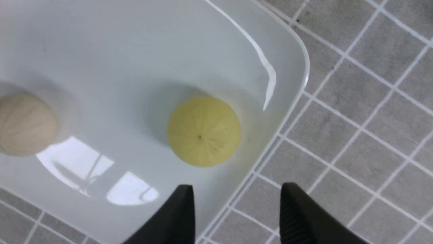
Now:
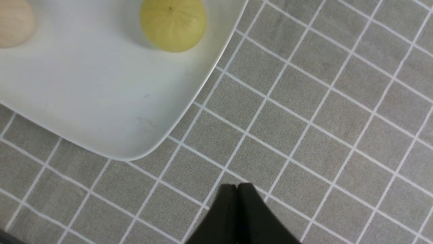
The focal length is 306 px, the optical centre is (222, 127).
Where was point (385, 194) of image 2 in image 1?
out of view
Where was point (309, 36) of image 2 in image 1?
[361, 138]
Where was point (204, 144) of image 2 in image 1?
[232, 240]
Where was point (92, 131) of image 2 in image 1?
[121, 226]
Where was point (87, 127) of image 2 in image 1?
[116, 222]
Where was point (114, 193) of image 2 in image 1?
out of view
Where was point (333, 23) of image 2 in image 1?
[392, 125]
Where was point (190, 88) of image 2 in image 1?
[219, 197]
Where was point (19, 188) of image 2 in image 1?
out of view
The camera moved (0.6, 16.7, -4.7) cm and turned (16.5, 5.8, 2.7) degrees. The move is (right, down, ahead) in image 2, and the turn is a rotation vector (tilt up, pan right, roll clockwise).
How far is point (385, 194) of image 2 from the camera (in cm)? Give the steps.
Same point in image 1: out of view, so can't triangulate
Depth: about 29.7 cm
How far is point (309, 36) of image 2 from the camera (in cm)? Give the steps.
Same point in image 1: (361, 138)
Lens distortion: small
Corrected for the turn = (361, 138) rotated by (-16.5, -5.8, -2.7) degrees = (333, 221)
Parallax in y = 221 - 36 = 185 px
Pixels from centre = 221 - 127 = 94 px
Depth = (focal length * move down - pixels from centre * move ahead) / parallax = (306 * 16.7 - 94 * (-4.7)) / 185 = (5110.2 - (-441.8)) / 185 = 5552 / 185 = 30.0 cm
